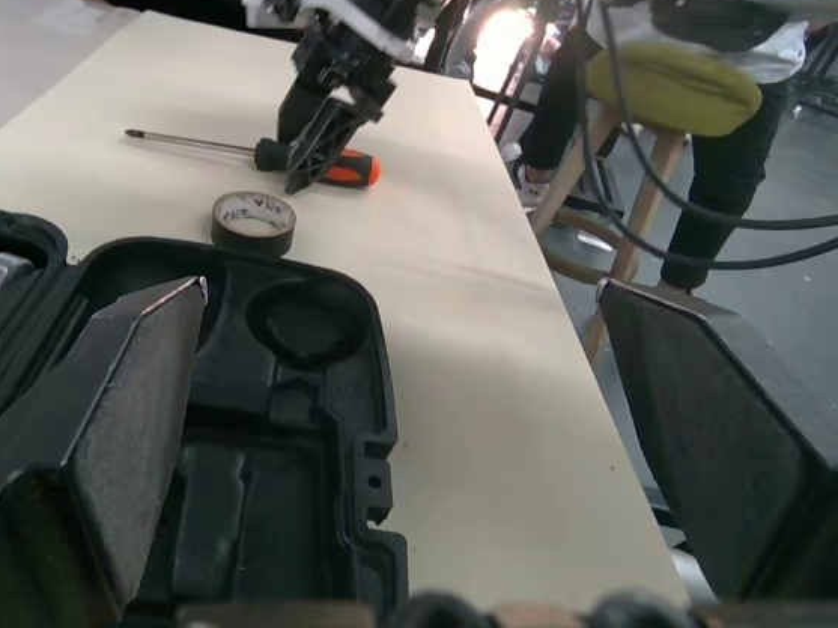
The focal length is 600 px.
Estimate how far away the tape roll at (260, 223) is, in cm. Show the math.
Actual span ≈ 4.7 cm
Opposite edges: (210, 216), (293, 229)
Span in pixels = √((293 - 210)² + (229 - 216)²) = 84 px
Distance from the camera = focal length × actual span / span in pixels = 600 × 4.7 / 84 = 33.6 cm
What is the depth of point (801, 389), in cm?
6.5
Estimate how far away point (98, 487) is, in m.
0.062
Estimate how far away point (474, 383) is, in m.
0.300
